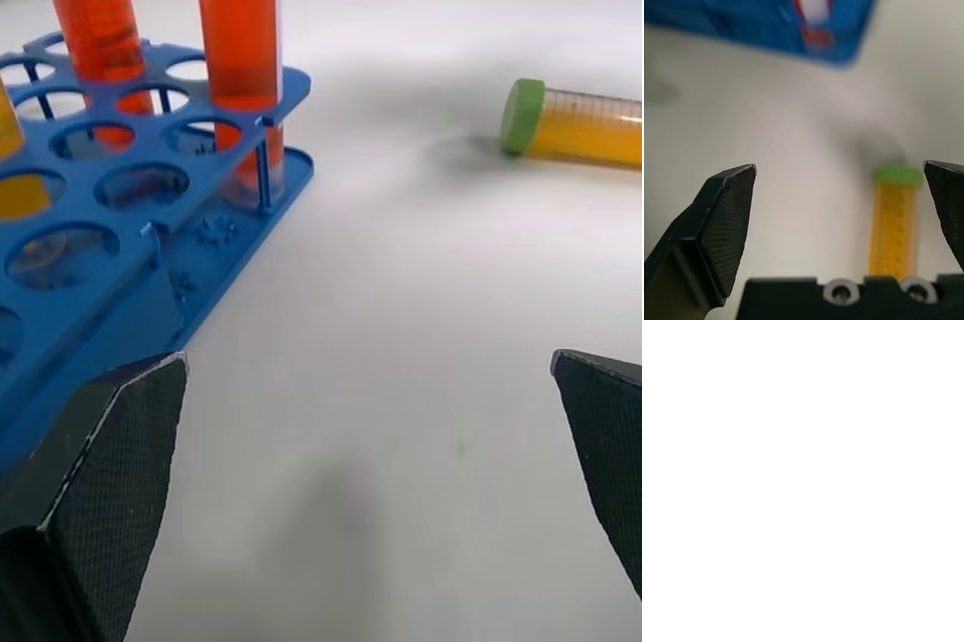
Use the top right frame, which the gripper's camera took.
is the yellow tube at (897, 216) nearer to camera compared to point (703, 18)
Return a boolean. true
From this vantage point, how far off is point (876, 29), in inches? 8.8
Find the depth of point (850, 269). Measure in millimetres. 180
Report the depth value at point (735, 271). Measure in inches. 3.1
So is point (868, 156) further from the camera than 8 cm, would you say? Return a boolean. true
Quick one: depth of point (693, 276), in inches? 2.5
